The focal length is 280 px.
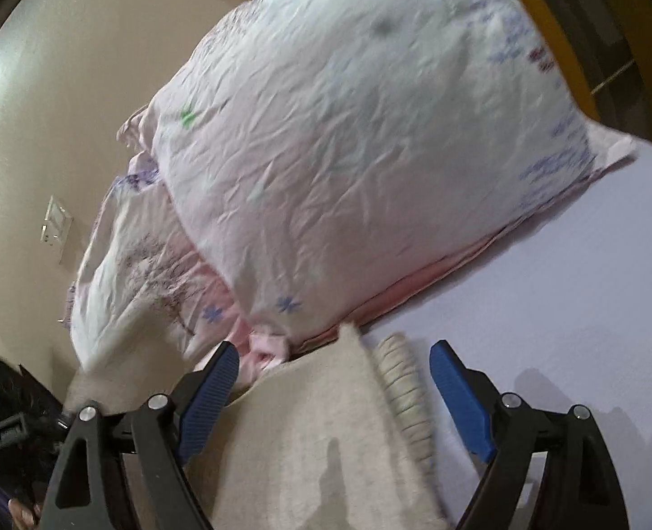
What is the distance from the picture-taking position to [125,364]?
1.051 feet

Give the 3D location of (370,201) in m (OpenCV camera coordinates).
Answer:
(0.031, -0.045, 0.190)

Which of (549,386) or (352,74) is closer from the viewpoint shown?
(549,386)

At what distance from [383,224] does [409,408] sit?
0.131 m

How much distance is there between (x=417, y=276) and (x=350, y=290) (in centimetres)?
6.0

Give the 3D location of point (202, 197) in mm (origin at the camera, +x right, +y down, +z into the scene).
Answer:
(-112, -61, 228)

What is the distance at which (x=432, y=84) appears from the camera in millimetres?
145

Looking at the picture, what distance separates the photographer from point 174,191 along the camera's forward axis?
25.3 cm

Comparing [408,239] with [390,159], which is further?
[408,239]

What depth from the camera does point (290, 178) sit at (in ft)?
0.624

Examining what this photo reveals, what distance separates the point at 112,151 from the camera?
0.333m

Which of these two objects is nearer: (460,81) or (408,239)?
(460,81)

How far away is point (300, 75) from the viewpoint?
0.523ft

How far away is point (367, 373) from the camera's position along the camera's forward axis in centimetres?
19.3

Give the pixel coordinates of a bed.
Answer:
(584, 303)

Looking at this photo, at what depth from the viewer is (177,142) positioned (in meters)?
0.222

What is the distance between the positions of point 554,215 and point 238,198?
274mm

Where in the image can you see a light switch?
(56, 225)

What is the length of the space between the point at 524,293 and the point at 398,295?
0.114 meters
